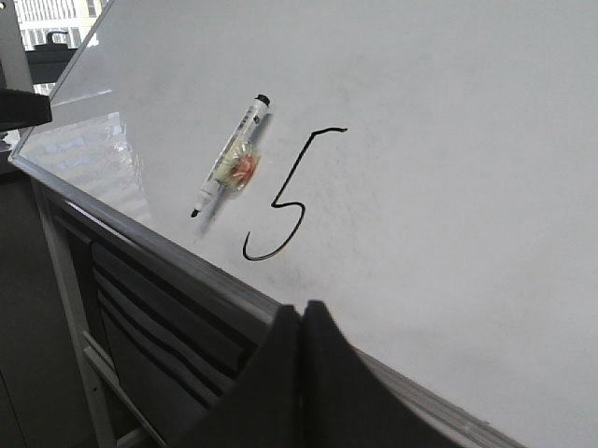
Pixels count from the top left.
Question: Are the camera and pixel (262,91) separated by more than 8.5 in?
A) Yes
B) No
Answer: A

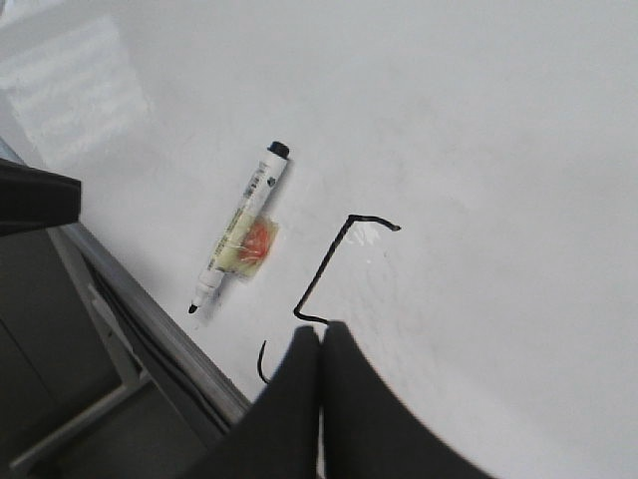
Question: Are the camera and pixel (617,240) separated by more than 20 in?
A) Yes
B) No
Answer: B

